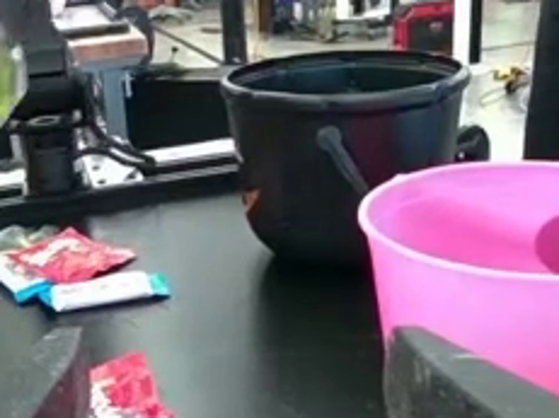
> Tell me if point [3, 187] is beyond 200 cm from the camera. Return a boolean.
false
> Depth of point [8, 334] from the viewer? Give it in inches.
Looks like 20.1 in.
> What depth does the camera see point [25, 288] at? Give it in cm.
About 56.6 cm.
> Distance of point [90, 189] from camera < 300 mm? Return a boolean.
false
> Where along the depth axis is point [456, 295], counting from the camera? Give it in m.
Around 0.320 m.
